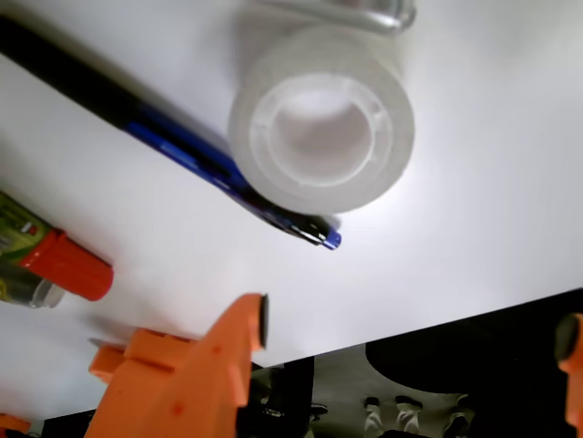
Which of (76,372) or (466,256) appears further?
(76,372)

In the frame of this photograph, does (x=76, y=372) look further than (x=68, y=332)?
Yes

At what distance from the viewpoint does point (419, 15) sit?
0.073 m

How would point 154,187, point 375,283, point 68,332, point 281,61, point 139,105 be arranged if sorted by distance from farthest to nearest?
point 68,332
point 375,283
point 154,187
point 139,105
point 281,61

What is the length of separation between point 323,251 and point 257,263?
0.108ft

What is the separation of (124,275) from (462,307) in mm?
172

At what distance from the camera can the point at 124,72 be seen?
88 millimetres

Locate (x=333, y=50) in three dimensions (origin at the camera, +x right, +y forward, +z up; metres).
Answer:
(0.006, 0.063, 0.035)

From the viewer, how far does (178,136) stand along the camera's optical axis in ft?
0.318

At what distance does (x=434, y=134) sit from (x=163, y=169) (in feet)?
0.298

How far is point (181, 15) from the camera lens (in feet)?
0.252

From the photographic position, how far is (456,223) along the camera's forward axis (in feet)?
0.381

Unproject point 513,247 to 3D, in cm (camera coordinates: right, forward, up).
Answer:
(8.3, 12.3, -0.9)

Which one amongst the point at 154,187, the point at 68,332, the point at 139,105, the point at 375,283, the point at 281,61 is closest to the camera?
the point at 281,61

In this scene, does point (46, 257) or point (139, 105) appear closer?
point (139, 105)

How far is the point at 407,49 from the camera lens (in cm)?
7.8

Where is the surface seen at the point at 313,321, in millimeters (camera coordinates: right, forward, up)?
(7, 178, -56)

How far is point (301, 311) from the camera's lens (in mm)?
171

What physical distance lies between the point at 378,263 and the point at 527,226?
5.6cm

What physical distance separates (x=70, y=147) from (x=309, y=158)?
0.283 feet

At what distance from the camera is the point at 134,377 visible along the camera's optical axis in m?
0.191

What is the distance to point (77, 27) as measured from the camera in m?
0.081

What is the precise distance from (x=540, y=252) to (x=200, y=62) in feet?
0.455
